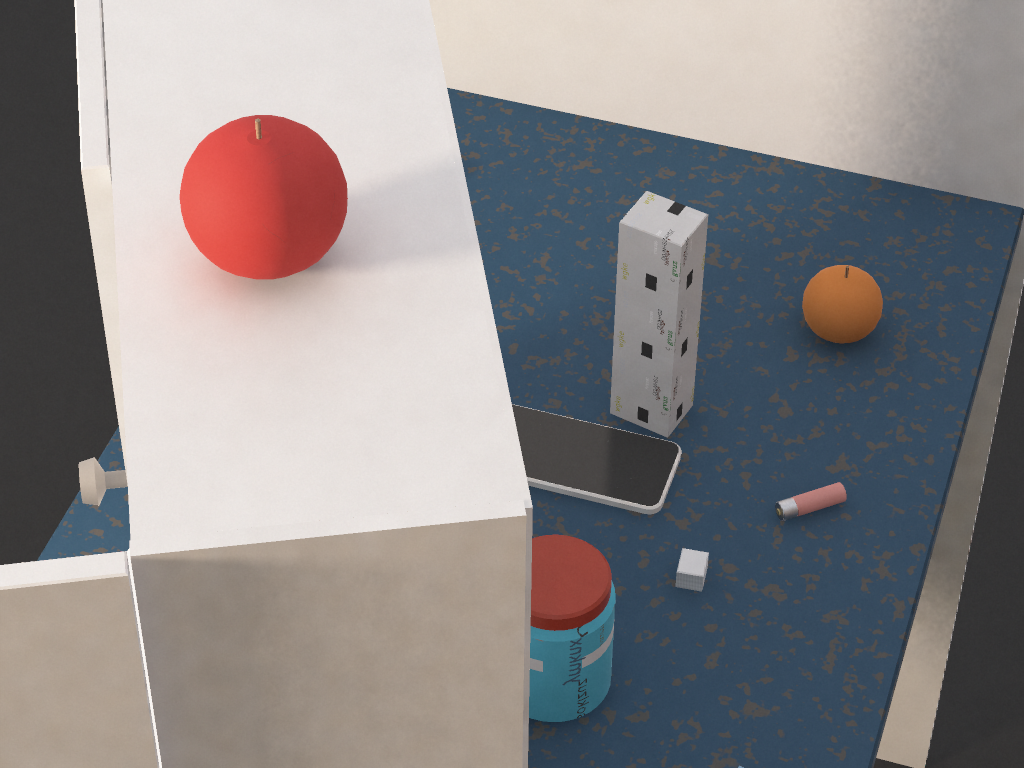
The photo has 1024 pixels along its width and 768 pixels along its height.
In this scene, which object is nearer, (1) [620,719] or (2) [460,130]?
(1) [620,719]

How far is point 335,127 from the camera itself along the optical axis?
4.204ft

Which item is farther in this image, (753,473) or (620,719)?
(753,473)

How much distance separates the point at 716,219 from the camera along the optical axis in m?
2.014

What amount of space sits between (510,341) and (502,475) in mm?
806

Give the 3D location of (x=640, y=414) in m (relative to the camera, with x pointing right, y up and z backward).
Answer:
(0.094, -0.022, -1.842)

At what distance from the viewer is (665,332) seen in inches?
69.79

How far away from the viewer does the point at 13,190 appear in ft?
10.420

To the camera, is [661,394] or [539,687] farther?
[661,394]

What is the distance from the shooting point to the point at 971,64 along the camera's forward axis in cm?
194.8

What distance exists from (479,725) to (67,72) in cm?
230.0

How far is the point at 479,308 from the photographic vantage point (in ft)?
3.895

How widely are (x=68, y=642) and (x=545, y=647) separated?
0.550m

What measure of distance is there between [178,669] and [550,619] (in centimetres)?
48.3

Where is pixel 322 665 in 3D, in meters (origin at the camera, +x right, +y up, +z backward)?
(-0.086, -0.128, -1.146)

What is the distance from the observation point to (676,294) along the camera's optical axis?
5.717ft

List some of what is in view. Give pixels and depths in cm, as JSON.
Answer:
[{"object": "battery", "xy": [810, 501], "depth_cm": 178.2}, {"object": "box", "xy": [657, 312], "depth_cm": 176.4}]

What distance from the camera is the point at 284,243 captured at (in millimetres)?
1158
